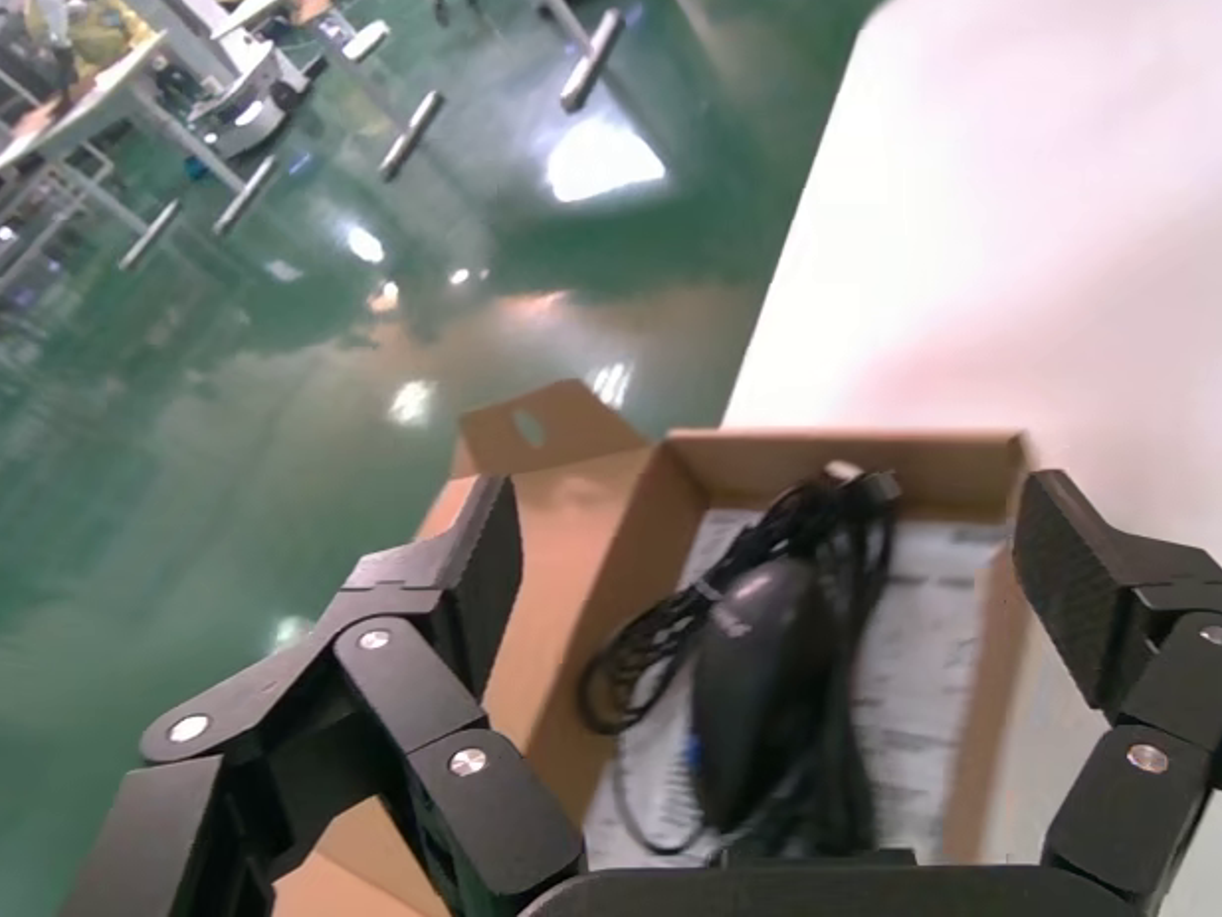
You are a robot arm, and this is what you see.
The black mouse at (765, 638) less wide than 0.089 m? yes
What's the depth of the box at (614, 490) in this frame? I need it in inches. around 16.7 in
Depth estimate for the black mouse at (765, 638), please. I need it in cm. around 31.7 cm
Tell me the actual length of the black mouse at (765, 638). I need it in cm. around 10.7 cm
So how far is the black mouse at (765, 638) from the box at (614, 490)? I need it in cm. around 13.6 cm
